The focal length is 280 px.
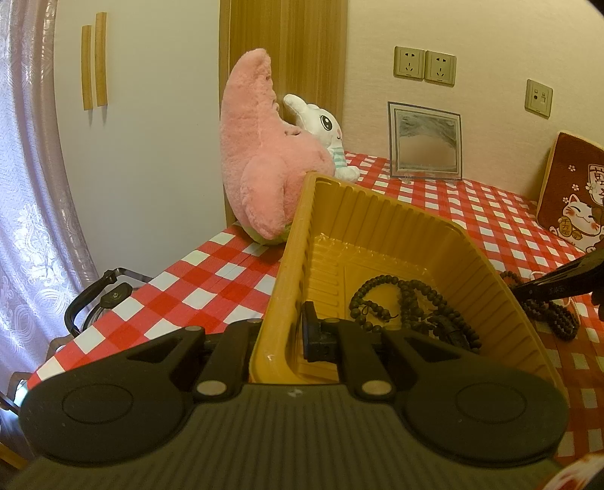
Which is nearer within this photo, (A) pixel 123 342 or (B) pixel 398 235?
(A) pixel 123 342

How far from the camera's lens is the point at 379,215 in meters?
0.313

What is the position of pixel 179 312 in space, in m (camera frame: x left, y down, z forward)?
(0.110, 0.070, 0.247)

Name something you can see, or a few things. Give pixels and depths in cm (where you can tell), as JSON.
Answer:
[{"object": "yellow tray", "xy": [381, 226], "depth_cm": 31.6}, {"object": "brown cat cushion", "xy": [566, 189]}, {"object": "dark bead necklace", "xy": [404, 299]}]

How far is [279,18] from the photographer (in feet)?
1.158

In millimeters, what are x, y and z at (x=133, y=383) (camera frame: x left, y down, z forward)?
(41, 36, 56)

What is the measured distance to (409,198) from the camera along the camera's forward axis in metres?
0.517

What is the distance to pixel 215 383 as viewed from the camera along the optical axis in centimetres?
6.2

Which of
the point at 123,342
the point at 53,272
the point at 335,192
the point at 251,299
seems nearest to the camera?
the point at 123,342

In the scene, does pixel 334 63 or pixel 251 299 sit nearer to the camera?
pixel 251 299

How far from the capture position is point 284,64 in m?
0.411

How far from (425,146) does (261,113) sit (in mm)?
454

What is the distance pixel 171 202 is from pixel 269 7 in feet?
1.237

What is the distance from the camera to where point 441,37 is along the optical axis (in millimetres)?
515

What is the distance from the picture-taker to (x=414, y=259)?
0.326 m

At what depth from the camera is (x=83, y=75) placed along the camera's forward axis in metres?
0.416

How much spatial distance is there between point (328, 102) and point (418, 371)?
2.235ft

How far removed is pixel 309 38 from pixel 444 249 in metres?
0.466
